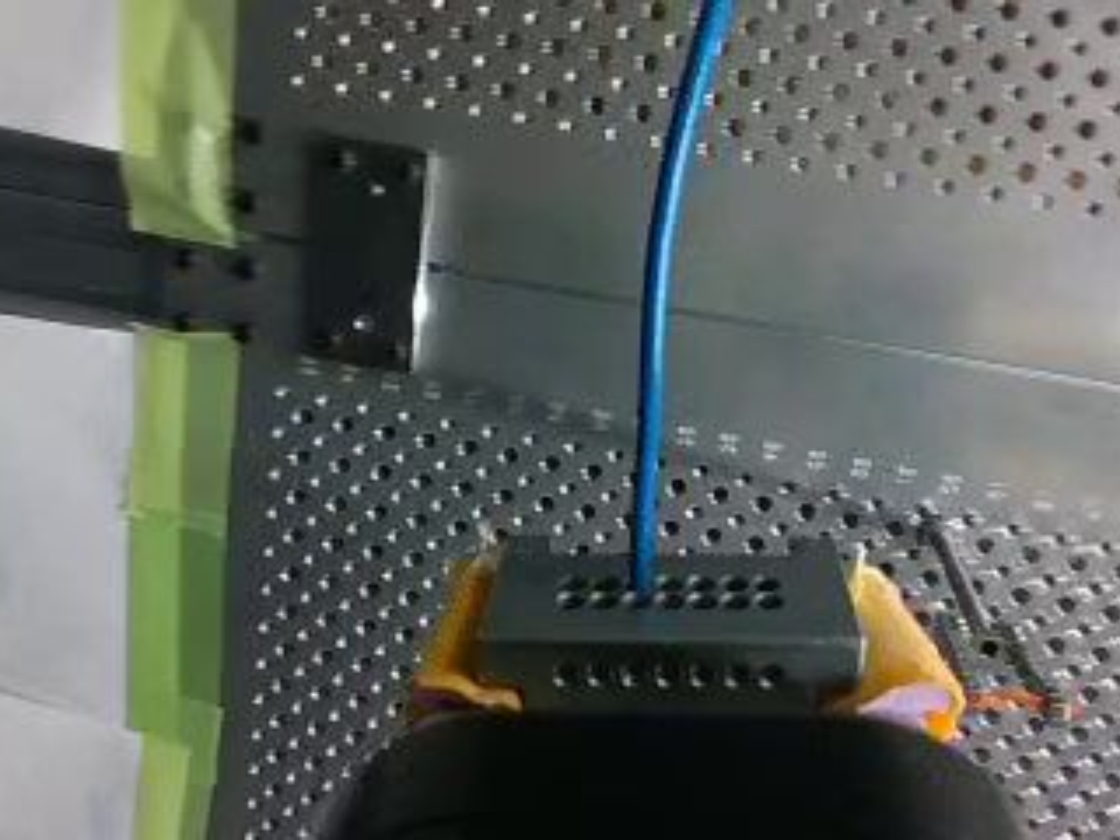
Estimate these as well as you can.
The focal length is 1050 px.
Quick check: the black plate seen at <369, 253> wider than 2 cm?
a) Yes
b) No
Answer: a
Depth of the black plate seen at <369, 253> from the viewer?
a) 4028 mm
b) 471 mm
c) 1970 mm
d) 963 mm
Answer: b
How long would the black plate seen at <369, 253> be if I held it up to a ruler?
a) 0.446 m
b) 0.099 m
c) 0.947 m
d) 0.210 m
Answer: b
